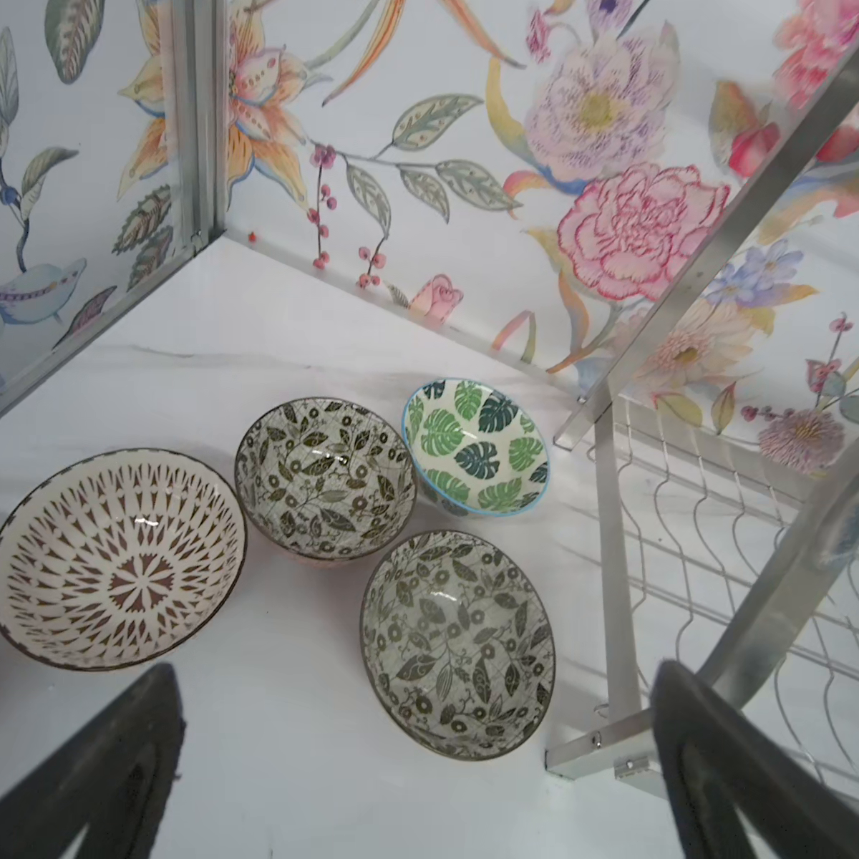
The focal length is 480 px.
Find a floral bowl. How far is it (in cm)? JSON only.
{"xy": [322, 460], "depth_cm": 36.2}
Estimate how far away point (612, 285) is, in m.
0.505
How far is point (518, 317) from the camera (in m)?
0.549
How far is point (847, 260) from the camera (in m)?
0.445
